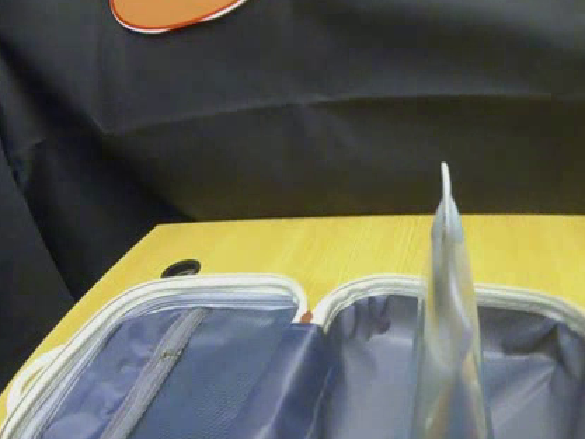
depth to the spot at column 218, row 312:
38 cm
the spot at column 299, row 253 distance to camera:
54 cm
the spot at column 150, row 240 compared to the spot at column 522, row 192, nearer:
the spot at column 522, row 192
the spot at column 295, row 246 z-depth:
56 cm
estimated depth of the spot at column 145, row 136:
64 cm
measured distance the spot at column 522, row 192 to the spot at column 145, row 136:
54 cm
